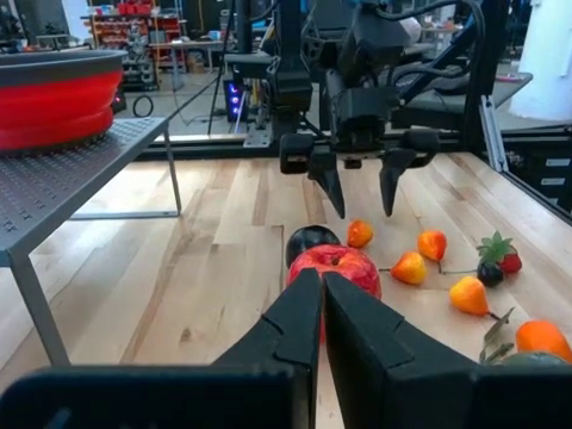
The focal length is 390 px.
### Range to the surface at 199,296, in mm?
Close to 417 mm.

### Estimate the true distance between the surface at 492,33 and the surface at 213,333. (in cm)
Somewhere around 75.9 cm.

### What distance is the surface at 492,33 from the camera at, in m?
Roughly 0.743 m from the viewpoint.

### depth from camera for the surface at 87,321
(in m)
Estimated at 0.386 m.

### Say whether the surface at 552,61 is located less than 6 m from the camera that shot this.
Yes

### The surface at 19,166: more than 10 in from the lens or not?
Yes

